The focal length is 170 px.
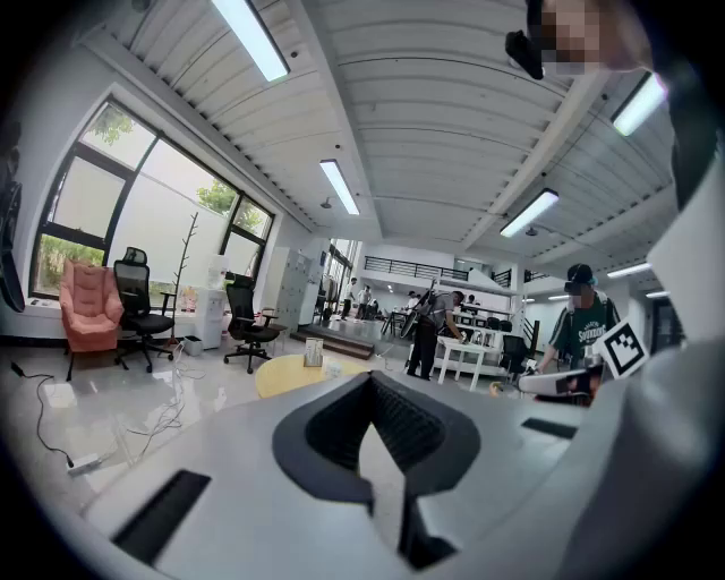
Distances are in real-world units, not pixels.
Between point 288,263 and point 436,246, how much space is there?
130.83 inches

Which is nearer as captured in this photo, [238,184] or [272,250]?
[238,184]

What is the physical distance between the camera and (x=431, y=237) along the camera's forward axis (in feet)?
12.576

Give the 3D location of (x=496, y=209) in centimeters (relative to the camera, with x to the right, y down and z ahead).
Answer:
(193.4, -117.1, 202.7)

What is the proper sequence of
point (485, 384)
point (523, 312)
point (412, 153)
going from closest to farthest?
point (412, 153) < point (485, 384) < point (523, 312)

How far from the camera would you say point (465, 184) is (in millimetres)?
1941

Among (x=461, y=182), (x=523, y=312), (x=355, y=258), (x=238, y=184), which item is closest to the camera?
(x=461, y=182)

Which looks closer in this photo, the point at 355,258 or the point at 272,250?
the point at 272,250

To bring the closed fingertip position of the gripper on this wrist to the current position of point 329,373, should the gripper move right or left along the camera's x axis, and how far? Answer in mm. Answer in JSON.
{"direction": "left", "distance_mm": 171}

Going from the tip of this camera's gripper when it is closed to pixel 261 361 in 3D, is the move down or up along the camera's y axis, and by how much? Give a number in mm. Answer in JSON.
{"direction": "down", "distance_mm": 975}

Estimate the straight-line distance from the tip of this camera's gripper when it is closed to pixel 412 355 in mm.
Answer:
2859

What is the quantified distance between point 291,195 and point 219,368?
129.09 inches

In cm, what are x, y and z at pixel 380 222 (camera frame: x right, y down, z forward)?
(29.9, -137.2, 343.1)

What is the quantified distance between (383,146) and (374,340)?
372.0 centimetres

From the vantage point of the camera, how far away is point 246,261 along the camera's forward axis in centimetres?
304.8

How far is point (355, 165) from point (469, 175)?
1470 millimetres

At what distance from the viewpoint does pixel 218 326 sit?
194.9 cm

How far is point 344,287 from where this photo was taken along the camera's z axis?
220.67 inches

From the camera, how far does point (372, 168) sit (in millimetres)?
2107

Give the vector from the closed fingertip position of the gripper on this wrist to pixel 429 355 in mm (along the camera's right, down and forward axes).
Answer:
(941, 942, 2236)

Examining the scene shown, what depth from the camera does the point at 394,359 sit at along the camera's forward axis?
3494 mm

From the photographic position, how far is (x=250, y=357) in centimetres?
184.4

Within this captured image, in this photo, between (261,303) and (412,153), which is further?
(261,303)

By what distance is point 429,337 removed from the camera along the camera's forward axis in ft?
7.876

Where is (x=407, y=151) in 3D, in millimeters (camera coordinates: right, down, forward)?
(495, -1637, 1689)

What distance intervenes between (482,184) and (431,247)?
2085 millimetres

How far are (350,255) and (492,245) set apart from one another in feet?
13.387
